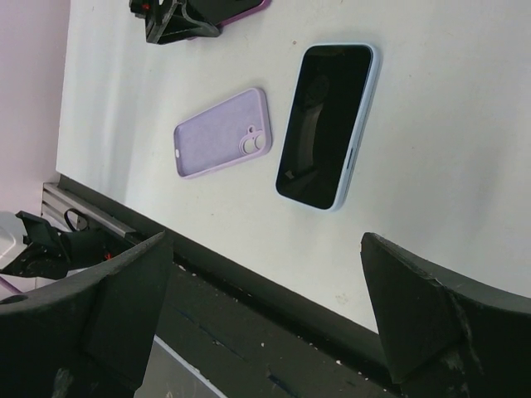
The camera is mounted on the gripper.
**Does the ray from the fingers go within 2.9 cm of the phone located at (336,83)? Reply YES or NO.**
NO.

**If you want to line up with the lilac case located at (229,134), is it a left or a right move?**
Left.

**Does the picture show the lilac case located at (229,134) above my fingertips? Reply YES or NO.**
YES.

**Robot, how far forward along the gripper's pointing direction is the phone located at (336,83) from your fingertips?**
Around 7.1 in.

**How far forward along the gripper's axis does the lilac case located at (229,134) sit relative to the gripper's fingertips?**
Around 8.6 in.

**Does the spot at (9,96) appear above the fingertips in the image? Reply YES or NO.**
YES.

